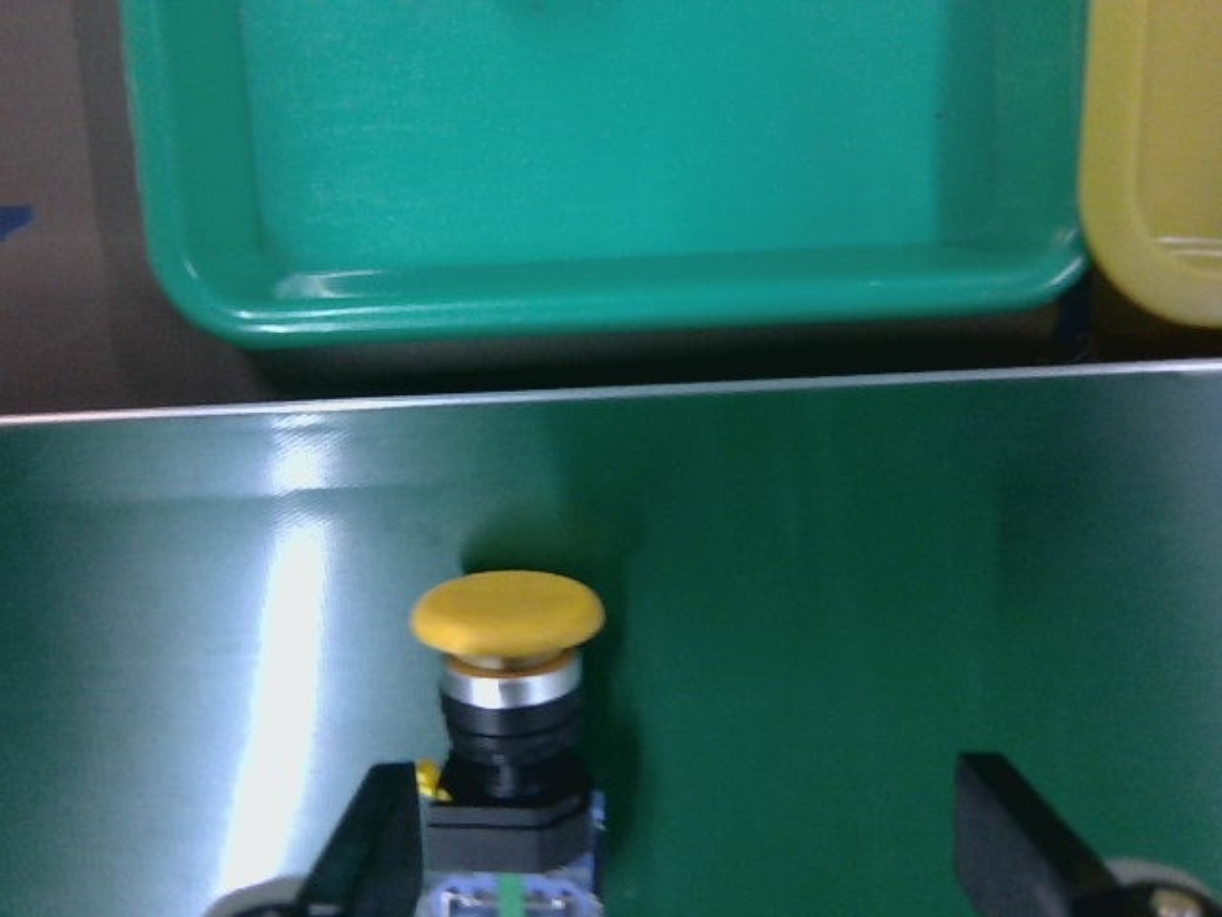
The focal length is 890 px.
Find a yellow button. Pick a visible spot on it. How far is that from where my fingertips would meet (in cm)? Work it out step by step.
Where the fingertips would meet: at (680, 778), depth ≈ 16.0 cm
Yellow button: at (503, 612), depth ≈ 17.2 cm
Ahead = object depth − fingertip depth = 17.2 − 16.0 = 1.2 cm
Right of the fingertips ≈ -3.3 cm
Down from the fingertips ≈ -2.8 cm
Distance = √(ahead² + right² + down²) = √(1.2² + (-3.3)² + (-2.8)²) = 4.5 cm
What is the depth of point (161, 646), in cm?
19.8
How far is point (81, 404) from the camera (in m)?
0.263
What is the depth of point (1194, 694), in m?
0.196
